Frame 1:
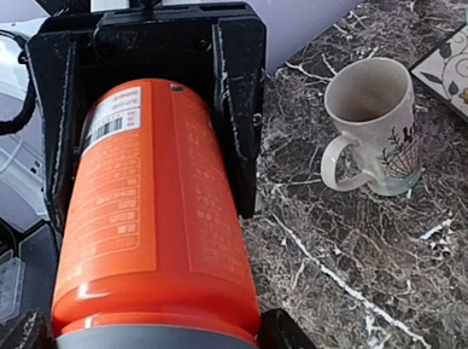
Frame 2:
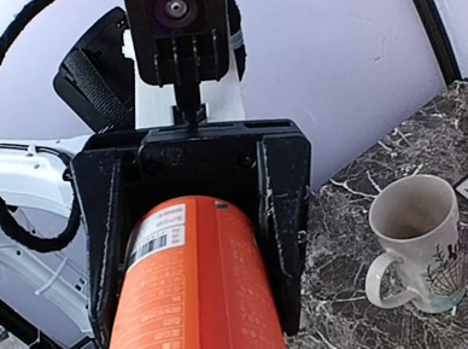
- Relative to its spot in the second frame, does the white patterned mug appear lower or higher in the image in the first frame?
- higher
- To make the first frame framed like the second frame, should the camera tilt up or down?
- up
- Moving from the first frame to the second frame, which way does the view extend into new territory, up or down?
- up
